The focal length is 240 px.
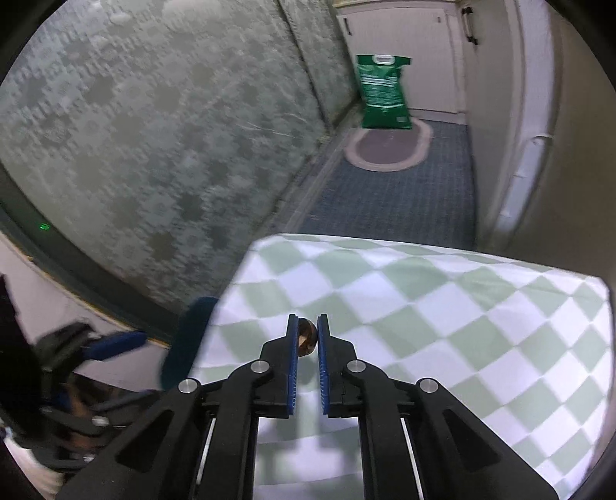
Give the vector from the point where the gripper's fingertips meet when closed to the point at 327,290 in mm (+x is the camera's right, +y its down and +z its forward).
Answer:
(13, -16, 30)

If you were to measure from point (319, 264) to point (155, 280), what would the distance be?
17.22 inches

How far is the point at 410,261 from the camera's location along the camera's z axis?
142 millimetres

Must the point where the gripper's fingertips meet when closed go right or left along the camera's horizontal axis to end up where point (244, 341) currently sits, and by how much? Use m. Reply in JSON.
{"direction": "left", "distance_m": 0.044}

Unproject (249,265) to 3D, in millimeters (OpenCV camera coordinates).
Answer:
(-45, 5, 182)

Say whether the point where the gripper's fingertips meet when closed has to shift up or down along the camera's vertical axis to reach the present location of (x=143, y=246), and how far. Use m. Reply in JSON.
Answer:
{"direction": "up", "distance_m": 0.063}

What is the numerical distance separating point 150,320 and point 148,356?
0.08 metres

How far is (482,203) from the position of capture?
20.17 inches

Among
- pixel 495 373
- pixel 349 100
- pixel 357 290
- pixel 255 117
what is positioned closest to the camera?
pixel 495 373

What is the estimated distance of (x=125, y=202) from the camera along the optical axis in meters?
0.34

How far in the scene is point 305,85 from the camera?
691 mm

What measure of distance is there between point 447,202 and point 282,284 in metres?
0.75

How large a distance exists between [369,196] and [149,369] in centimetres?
85.6

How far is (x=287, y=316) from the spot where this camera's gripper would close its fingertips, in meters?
0.04

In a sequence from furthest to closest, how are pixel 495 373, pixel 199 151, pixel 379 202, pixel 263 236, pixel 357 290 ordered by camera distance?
pixel 379 202, pixel 263 236, pixel 199 151, pixel 357 290, pixel 495 373

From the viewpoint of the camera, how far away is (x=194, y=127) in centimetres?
42.3

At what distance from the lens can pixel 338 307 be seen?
0.15 meters

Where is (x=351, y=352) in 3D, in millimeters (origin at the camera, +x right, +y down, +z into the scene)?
(18, 38, 92)

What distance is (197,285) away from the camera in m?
0.55

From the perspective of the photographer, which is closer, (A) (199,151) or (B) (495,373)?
(B) (495,373)

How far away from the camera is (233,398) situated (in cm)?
6.3

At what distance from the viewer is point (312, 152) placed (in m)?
0.84

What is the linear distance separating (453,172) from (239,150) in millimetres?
778

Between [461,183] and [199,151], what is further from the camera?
[461,183]

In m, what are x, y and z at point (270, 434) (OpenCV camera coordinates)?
(-0.023, 0.108, 0.116)

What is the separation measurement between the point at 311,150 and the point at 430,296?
827 millimetres

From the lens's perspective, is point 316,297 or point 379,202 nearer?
point 316,297
